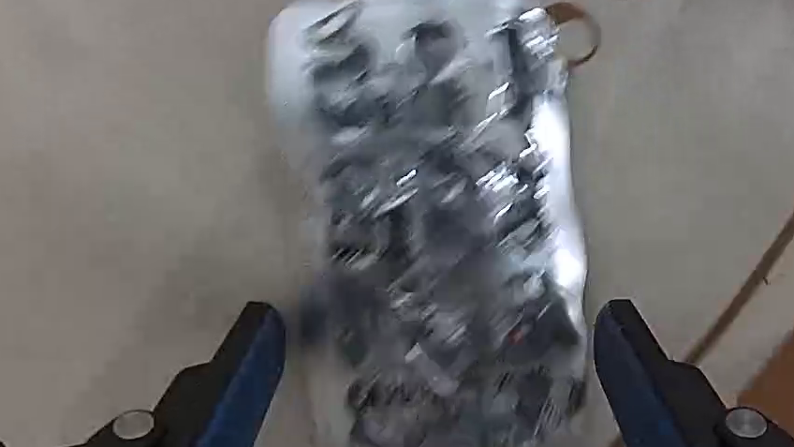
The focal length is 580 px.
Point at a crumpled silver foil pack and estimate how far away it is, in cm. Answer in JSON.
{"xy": [433, 214], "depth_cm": 12.2}
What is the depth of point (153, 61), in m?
0.126
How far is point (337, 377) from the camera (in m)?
0.121
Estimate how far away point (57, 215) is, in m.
0.124
